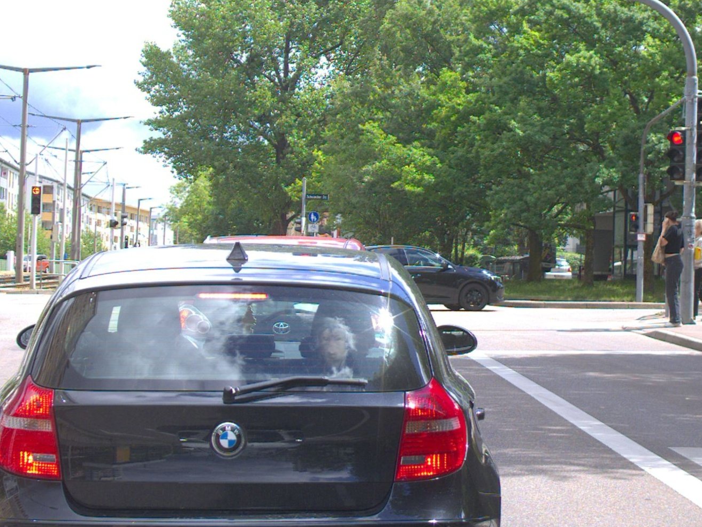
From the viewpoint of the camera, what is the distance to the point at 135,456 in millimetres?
5364

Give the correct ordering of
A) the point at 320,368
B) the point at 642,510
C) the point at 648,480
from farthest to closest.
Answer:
the point at 648,480 > the point at 642,510 > the point at 320,368

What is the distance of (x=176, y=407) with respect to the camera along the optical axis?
5329 mm

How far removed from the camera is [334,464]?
5.35 metres

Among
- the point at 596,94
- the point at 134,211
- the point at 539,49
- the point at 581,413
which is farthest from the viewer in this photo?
the point at 134,211

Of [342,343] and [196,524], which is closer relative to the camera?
[196,524]

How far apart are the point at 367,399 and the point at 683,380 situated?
14.0 meters

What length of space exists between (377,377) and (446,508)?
1.22 m

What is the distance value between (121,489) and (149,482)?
0.17 m

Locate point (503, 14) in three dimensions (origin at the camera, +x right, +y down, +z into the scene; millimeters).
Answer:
(5015, -8147, 60441)

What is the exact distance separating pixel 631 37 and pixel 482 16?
13.2 m

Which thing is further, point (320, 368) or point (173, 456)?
point (320, 368)

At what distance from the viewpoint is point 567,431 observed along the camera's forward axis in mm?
14054

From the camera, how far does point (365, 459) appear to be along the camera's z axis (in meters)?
5.40

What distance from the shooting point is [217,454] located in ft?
17.3

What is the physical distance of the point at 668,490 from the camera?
10.9 meters

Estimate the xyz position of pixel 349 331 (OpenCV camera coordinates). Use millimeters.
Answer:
(-4, 251, 6785)

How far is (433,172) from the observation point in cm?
6384

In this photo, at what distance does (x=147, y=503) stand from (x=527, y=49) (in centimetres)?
5570

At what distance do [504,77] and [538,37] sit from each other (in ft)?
7.83

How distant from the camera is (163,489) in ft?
17.4

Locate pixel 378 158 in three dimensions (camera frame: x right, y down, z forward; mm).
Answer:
(1071, -4001, 70605)
